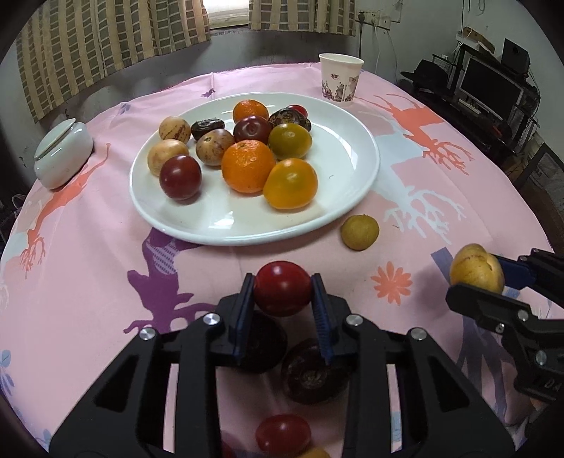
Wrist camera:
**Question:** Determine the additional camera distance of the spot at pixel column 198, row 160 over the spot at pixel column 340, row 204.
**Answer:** Something like 2.9 inches.

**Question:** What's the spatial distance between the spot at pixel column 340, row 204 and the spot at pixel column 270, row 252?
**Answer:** Close to 2.4 inches.

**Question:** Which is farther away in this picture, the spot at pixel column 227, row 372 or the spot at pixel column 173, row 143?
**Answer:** The spot at pixel column 173, row 143 is the more distant one.

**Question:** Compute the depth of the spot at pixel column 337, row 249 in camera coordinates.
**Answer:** Somewhere near 6.4 inches.

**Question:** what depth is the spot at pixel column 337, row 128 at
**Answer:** Looks like 9.5 inches.

